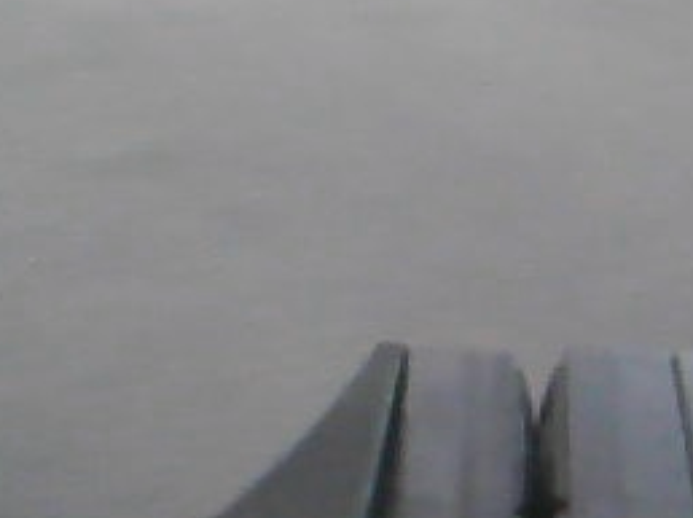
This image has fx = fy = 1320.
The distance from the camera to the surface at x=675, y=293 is 469 millimeters.
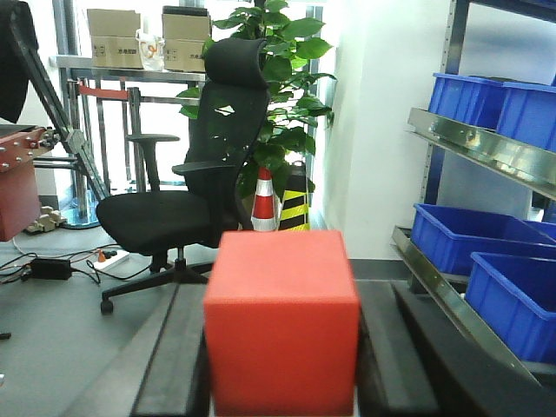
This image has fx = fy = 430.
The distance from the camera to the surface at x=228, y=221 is 1668 millimeters.
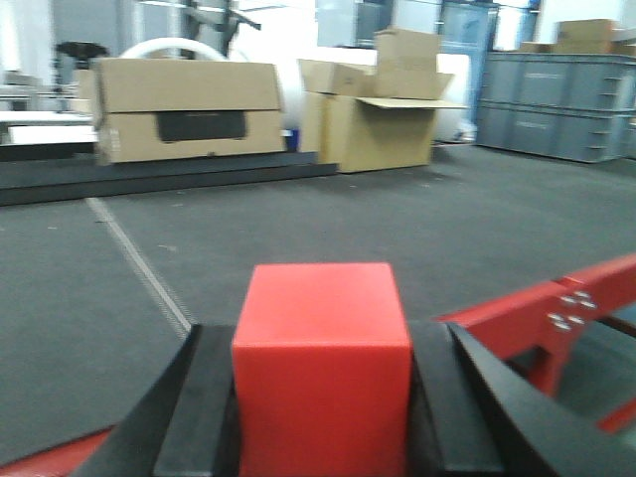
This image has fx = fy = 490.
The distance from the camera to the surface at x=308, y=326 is 96 millimeters.
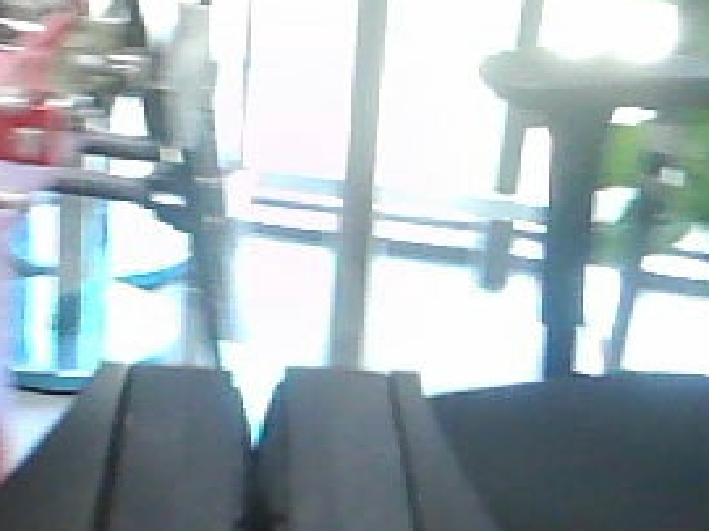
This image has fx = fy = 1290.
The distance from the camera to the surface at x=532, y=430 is 936 millimeters.
